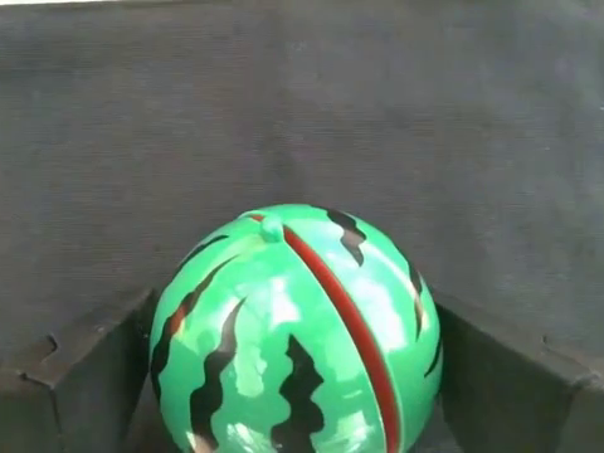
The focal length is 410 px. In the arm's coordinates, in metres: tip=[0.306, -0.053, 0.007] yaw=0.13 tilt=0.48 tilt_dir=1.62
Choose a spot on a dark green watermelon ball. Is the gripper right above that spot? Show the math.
Dark green watermelon ball: pixel (296, 357)
Where the gripper would land: (290, 299)
Offset right in the image ≈ -0.005 m
Offset up in the image ≈ -0.007 m
Image right, in the arm's axes = (cos(yaw), sin(yaw)) = (cos(0.13), sin(0.13)) = (0.992, 0.130)
Image up, in the arm's axes = (-sin(yaw), cos(yaw)) = (-0.130, 0.992)
Move = offset right · image right + offset up · image up = -0.005 · (0.992, 0.130) + (-0.007) · (-0.130, 0.992) = (-0.004, -0.008) m
Target = tip + move = (0.306, -0.053) + (-0.004, -0.008) = (0.302, -0.061) m
Length of the move = √((-0.004)² + (-0.008)²) = 0.009 m
Lined up (within 0.02 m)? 0.009 < 0.02, so yes
